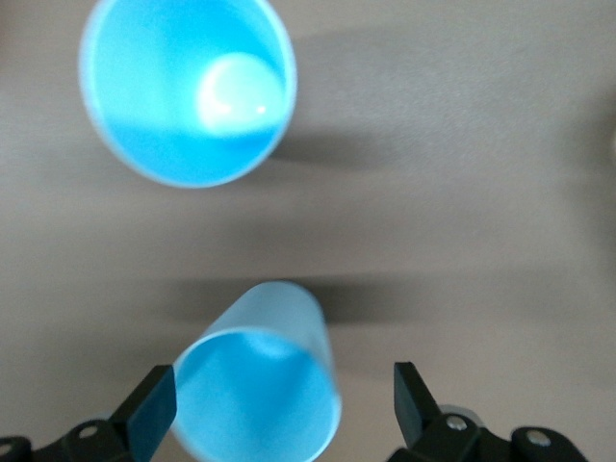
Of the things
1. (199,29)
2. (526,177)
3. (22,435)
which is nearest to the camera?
(199,29)

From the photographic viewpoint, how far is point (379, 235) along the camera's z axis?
22.5 cm

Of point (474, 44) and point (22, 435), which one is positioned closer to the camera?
point (474, 44)

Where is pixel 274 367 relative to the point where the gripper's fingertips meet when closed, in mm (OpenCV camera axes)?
(-12, 26, 73)

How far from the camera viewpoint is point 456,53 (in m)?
0.198

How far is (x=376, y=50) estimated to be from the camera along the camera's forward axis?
0.656 ft

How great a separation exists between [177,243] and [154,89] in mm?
93

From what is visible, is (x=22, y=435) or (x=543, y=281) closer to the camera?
(x=543, y=281)

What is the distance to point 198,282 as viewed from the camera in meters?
0.239

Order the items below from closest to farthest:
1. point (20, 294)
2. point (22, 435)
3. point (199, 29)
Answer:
point (199, 29)
point (20, 294)
point (22, 435)

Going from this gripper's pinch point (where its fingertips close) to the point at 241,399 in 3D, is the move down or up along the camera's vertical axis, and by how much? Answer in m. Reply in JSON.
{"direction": "down", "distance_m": 0.034}

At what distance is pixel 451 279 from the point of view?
0.750 ft

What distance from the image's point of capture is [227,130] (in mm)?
217

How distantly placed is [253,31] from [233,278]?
14.2cm

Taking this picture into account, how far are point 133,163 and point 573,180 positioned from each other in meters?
0.231

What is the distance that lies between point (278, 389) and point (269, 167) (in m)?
0.131

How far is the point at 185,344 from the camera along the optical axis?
25.0 centimetres

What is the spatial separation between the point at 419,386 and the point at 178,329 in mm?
174

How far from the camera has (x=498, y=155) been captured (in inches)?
8.25

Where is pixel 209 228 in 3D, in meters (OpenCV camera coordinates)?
(-0.062, -0.002, 0.230)

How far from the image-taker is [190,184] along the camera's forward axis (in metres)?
0.158

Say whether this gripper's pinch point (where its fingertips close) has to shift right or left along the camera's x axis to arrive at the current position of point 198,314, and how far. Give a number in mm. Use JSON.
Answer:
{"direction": "left", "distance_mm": 63}

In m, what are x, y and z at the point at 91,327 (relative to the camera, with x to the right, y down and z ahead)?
(-0.149, 0.065, 0.251)

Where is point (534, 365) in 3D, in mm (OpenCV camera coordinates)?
(145, 86, 238)

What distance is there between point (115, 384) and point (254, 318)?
0.159 meters

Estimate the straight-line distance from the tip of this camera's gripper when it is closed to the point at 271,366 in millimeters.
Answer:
80

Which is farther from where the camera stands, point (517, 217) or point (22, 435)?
point (22, 435)
